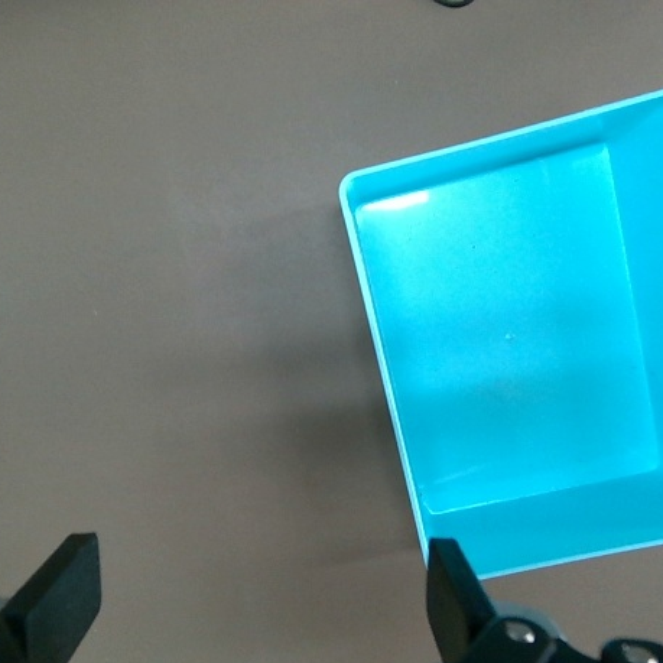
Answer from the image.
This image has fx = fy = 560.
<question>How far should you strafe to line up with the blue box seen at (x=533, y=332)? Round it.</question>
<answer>Maybe 22 cm to the right.</answer>
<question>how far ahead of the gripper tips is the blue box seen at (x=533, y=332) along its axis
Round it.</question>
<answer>That'd be 33 cm.</answer>
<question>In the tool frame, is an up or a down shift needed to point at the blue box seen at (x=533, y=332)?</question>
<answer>Move up.</answer>
